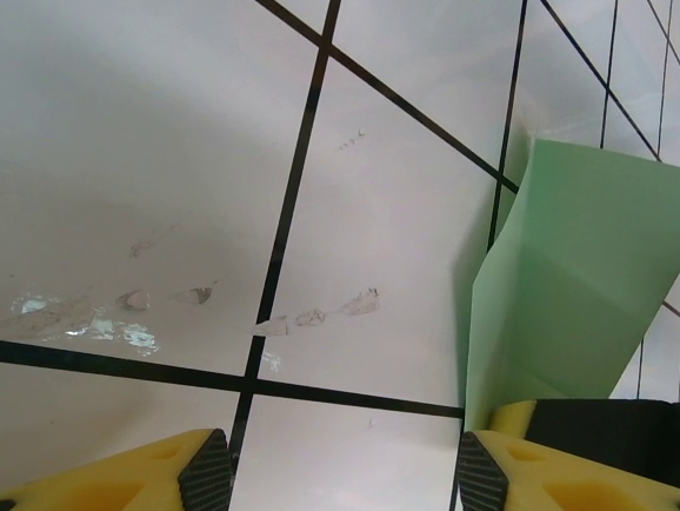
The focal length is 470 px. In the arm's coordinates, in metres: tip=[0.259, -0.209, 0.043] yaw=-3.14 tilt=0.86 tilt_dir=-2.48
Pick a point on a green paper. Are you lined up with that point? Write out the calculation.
Green paper: at (584, 261)
Spot straight below the gripper: (249, 415)
Gap right in the image ≈ 0.159 m
Gap up in the image ≈ 0.046 m
Image right, in the arm's axes = (cos(yaw), sin(yaw)) = (cos(-3.14), sin(-3.14)) = (-1.000, -0.002)
Image up, in the arm's axes = (-sin(yaw), cos(yaw)) = (0.002, -1.000)
Move = gap right × image right + gap up × image up = 0.159 × (-1.000, -0.002) + 0.046 × (0.002, -1.000) = (-0.159, -0.046) m
Goal = tip + move = (0.259, -0.209) + (-0.159, -0.046) = (0.100, -0.255) m
Distance to move = √((-0.159)² + (-0.046)²) = 0.166 m
Lined up (within 0.02 m)? 0.166 ≥ 0.02, so no
